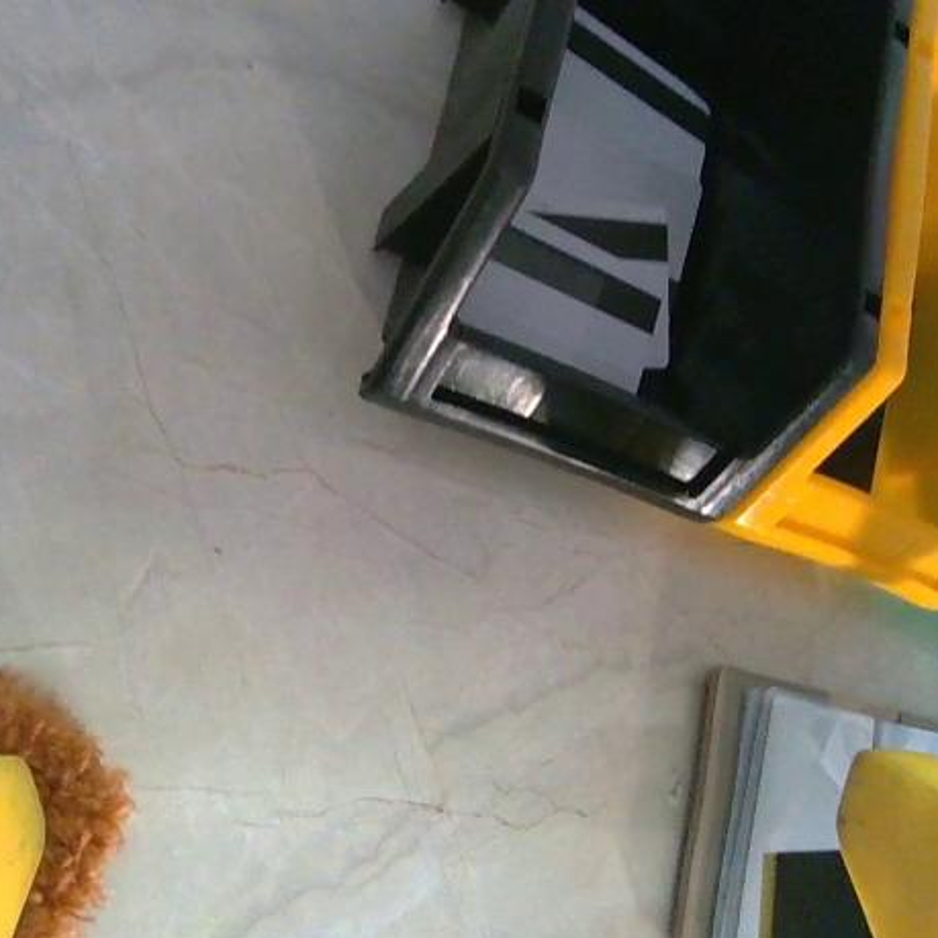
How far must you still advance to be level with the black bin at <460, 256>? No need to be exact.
5 inches
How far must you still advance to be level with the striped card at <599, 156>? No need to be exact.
8 inches
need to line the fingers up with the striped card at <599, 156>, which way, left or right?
right
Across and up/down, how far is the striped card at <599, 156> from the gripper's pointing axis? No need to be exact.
2 inches right, 2 inches up
